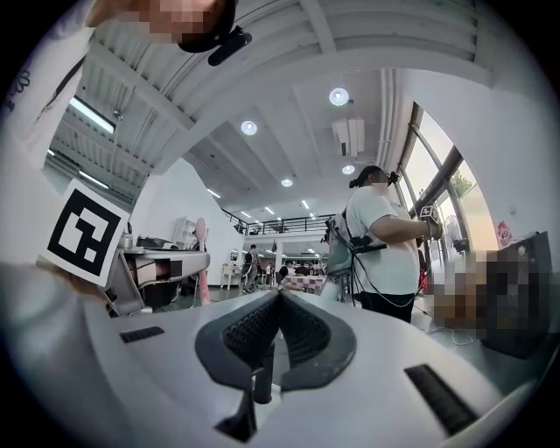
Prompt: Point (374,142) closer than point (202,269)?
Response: no

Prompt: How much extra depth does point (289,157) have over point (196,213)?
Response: By about 2.18 metres.

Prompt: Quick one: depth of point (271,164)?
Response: About 6.11 metres from the camera.

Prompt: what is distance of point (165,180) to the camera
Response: 2.55 metres, roughly.

